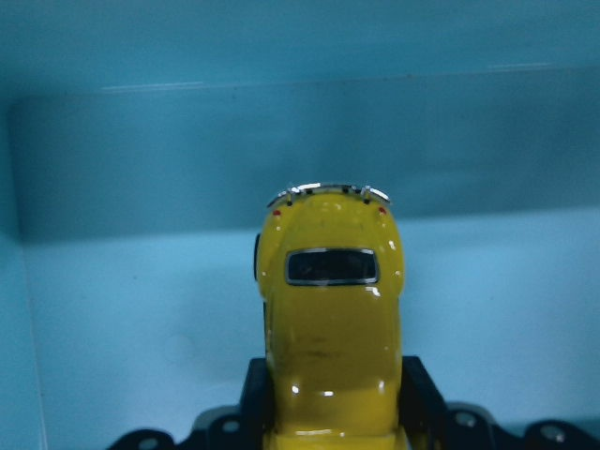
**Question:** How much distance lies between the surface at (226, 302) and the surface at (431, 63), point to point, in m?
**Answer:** 0.131 meters

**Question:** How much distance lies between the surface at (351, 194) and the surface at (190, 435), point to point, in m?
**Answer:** 0.085 meters

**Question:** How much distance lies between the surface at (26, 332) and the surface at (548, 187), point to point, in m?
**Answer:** 0.237 meters

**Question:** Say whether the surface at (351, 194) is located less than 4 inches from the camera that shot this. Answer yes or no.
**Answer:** No

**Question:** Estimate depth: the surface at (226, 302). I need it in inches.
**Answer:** 7.6 inches

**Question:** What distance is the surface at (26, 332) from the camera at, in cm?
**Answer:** 18.9 centimeters

